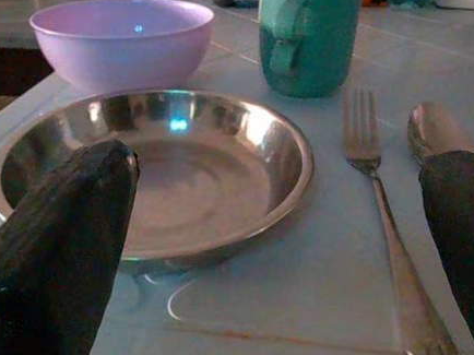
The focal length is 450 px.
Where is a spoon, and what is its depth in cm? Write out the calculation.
Position in the image: (435, 129)
Edge pixels: (409, 133), (459, 125)
Size in pixels = √((459 - 409)² + (133 - 125)²) = 51 px
Actual size ≈ 3.5 cm
Distance from the camera = focal length · actual size / size in pixels = 450 · 3.5 / 51 = 30.9 cm
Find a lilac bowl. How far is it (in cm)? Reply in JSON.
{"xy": [121, 42], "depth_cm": 29.2}
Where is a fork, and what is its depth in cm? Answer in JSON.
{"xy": [384, 212], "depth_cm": 23.4}
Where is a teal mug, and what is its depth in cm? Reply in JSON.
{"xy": [309, 31], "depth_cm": 32.2}
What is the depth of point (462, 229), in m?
0.08
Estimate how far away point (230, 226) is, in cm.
22.0
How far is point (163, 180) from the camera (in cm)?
25.5
